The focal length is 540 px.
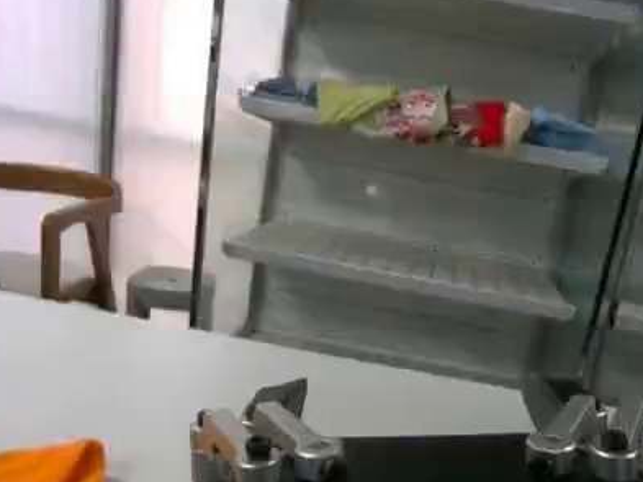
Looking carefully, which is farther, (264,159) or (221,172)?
(264,159)

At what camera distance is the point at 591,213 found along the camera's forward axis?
4.307ft

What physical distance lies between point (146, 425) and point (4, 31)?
2132mm

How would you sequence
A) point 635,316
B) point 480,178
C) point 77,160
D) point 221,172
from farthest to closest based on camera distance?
point 77,160 > point 480,178 > point 221,172 > point 635,316

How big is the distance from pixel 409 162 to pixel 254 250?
1.818 feet

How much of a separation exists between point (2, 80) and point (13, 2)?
27.7 centimetres

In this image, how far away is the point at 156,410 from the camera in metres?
0.517

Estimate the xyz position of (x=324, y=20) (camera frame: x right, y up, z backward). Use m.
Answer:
(0.016, 0.646, -1.648)

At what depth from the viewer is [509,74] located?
1.542m

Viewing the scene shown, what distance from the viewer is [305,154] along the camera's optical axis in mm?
1714

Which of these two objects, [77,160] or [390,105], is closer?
[390,105]

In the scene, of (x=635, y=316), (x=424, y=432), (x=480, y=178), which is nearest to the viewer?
(x=424, y=432)

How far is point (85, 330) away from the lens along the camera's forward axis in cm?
67.4

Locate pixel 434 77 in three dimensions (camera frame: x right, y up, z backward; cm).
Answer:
(33.5, 48.1, -159.7)

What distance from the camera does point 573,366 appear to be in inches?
48.24

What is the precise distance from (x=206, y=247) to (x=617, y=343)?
1.048 meters

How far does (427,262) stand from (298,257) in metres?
0.356

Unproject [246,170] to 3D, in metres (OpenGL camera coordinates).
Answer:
(-0.199, 0.190, -1.548)

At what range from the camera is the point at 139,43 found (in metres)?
2.035

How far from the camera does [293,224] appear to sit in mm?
1699

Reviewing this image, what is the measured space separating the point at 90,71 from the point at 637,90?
1819 millimetres

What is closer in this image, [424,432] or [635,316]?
[424,432]

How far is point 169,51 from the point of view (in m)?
2.013
